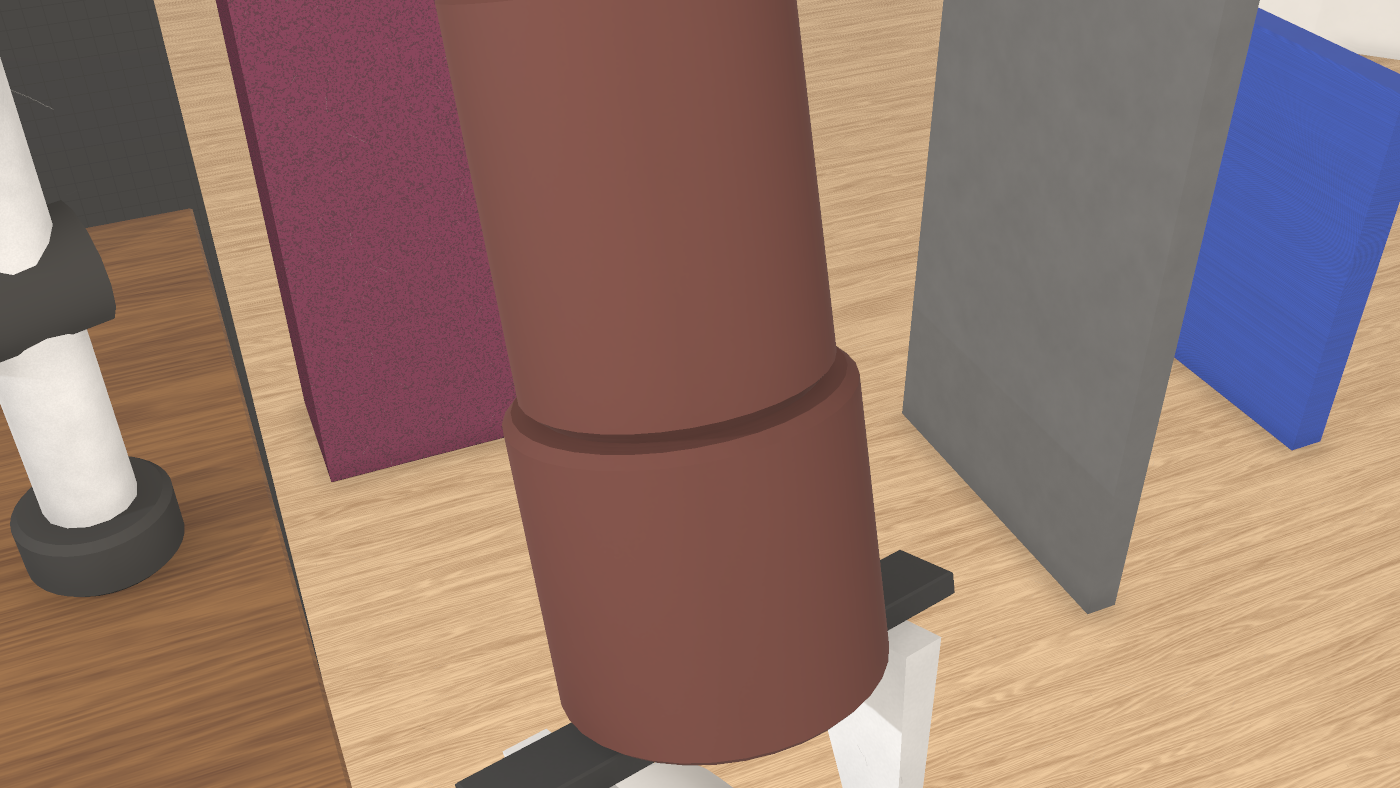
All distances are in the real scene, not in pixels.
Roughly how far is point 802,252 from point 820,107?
2908 mm

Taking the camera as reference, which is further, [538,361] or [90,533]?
[90,533]

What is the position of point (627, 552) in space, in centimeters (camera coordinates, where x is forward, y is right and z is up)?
(23.4, -1.2, -2.7)

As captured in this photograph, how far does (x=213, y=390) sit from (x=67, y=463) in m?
0.18

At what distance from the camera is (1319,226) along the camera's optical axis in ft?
6.22

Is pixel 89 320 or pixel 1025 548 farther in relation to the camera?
pixel 1025 548

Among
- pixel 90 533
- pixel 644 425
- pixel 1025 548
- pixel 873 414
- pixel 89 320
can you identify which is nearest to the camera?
pixel 644 425

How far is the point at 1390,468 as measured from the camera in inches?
79.65

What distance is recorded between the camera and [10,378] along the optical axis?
62.0 cm

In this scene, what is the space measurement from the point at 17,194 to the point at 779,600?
0.47 meters

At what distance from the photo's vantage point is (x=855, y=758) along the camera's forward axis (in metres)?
0.31

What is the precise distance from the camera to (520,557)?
188.1 cm

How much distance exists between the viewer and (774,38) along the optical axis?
0.713 feet

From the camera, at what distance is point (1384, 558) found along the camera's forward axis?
6.127ft

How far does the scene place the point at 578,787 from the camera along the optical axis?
0.25 m

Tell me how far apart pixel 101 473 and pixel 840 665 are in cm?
52.1

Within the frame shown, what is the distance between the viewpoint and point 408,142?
176.7 cm

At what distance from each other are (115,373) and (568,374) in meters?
0.70

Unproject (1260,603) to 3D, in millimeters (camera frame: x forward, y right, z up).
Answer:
(1800, 738, -276)

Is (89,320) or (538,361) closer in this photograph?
(538,361)

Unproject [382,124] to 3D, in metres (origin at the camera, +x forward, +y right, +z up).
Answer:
(1.740, -0.404, 0.343)

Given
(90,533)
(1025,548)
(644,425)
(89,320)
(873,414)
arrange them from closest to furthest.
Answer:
(644,425), (89,320), (90,533), (1025,548), (873,414)

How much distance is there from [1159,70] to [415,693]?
1117 mm
